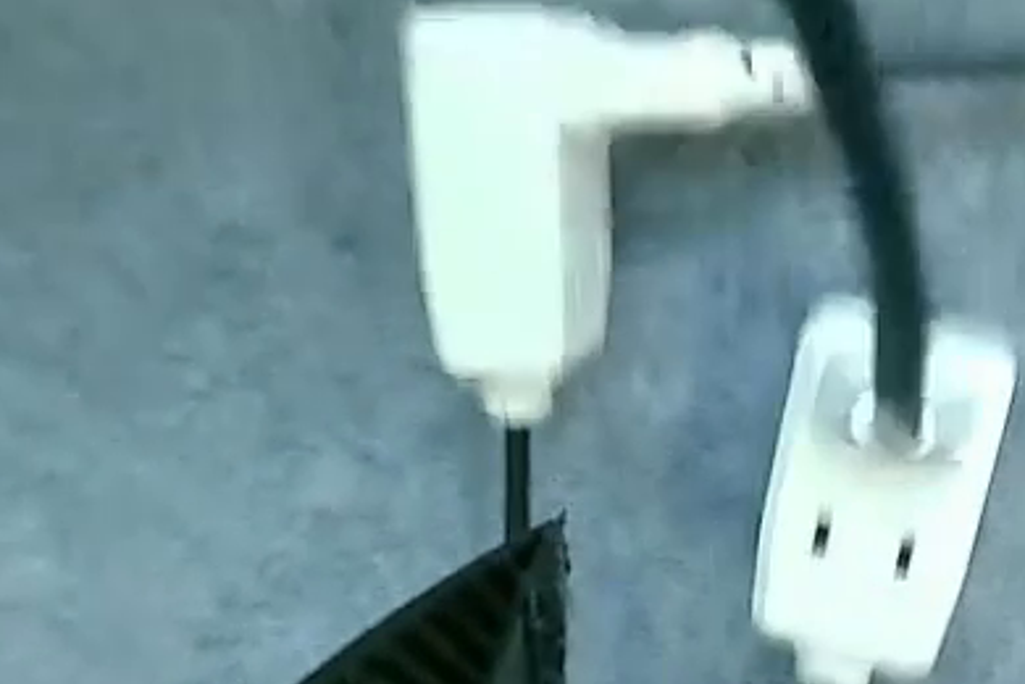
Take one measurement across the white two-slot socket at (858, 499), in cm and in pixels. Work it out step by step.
Physical size ≈ 3.0 cm
Edges: (768, 480), (979, 525)
Apparent size = √((979 - 768)² + (525 - 480)²) = 216 px
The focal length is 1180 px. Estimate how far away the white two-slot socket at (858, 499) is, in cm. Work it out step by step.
Depth = focal length · physical size / apparent size = 1180 · 3.0 / 216 = 16.4 cm
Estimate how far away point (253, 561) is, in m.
0.217
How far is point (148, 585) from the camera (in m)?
0.224
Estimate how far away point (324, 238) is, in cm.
19.6
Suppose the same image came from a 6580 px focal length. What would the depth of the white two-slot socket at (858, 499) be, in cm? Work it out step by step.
Depth = focal length · physical size / apparent size = 6580 · 3.0 / 216 = 91.4 cm
